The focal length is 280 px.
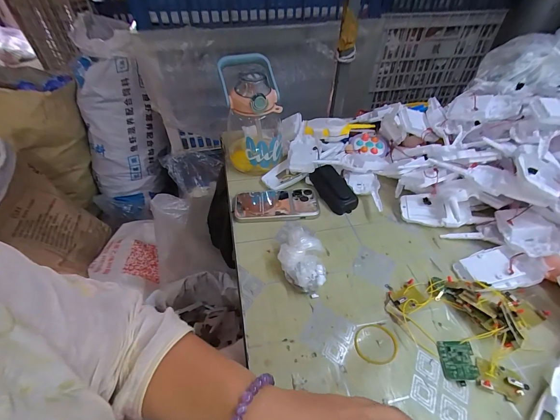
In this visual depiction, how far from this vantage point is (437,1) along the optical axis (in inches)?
41.90

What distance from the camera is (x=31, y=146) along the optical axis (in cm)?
114.8

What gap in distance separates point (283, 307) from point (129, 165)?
4.033 feet

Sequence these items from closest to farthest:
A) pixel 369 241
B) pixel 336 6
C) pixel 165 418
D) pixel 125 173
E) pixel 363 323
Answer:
pixel 165 418 < pixel 363 323 < pixel 369 241 < pixel 336 6 < pixel 125 173

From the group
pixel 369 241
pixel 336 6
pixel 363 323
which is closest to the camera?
pixel 363 323

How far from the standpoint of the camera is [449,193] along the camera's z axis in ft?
1.536

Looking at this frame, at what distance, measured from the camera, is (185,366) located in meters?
0.274

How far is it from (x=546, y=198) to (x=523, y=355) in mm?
212

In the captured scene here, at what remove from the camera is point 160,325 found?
1.007 feet

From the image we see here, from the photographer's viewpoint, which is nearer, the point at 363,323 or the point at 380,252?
the point at 363,323

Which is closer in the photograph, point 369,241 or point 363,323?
point 363,323

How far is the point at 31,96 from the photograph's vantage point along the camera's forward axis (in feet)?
3.612

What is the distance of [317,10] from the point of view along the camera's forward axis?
92.8 cm

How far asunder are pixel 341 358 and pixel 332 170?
1.135 feet

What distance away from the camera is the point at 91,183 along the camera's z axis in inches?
56.56

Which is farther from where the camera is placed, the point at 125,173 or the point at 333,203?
the point at 125,173

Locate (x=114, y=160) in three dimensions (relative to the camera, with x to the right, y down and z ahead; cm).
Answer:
(-75.5, -22.4, 129.9)

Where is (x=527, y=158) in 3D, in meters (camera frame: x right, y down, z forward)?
(0.359, -0.075, 0.413)

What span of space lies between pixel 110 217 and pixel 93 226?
160mm

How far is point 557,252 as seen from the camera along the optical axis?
368 millimetres

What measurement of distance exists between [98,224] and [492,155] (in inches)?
52.32

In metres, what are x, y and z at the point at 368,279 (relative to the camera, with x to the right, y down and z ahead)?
(0.128, 0.100, 0.410)

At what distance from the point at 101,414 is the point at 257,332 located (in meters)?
0.168
